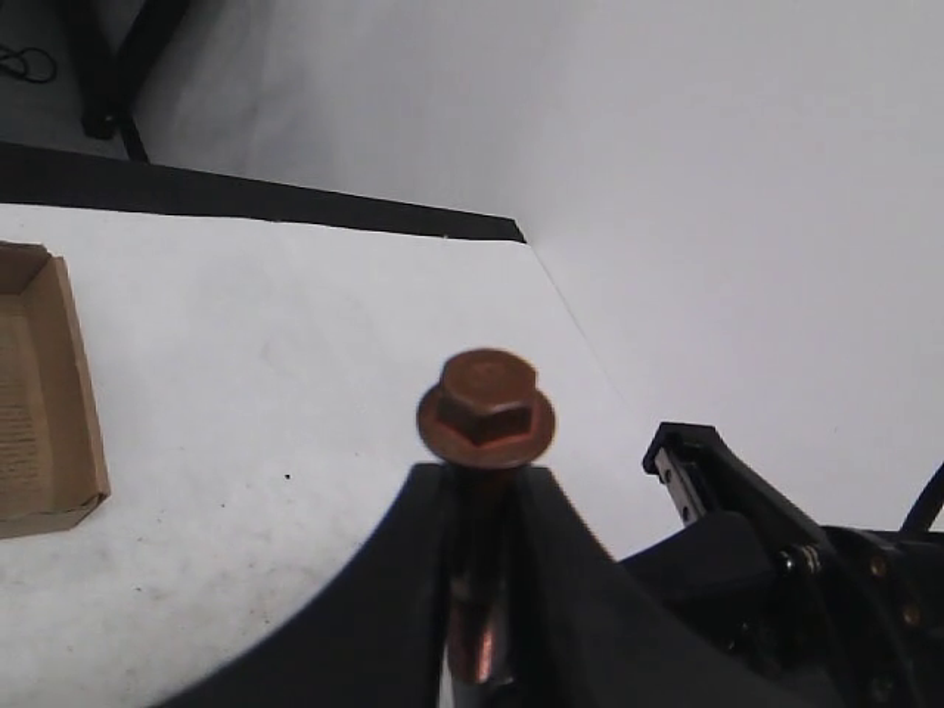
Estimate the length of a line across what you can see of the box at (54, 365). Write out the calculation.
Real size: about 15.1 cm
Edges: (54, 257), (54, 530)
Size in the image = 530 - 257 = 273 px
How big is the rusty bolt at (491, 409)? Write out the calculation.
Real size: about 1.9 cm
Edges: (419, 409), (552, 409)
Size in the image = 552 - 419 = 133 px
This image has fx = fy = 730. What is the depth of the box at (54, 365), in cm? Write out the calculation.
Depth = focal length * real size / size in the image = 730 * 15.1 / 273 = 40.4 cm
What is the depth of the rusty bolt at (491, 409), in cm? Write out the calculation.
Depth = focal length * real size / size in the image = 730 * 1.9 / 133 = 10.4 cm
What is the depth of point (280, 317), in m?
0.560
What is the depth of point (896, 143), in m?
0.635
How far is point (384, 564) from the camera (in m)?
0.084
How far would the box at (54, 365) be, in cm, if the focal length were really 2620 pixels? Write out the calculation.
Depth = focal length * real size / size in the image = 2620 * 15.1 / 273 = 144.9 cm
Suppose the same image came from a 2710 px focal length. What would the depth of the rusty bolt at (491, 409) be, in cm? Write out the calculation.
Depth = focal length * real size / size in the image = 2710 * 1.9 / 133 = 38.7 cm
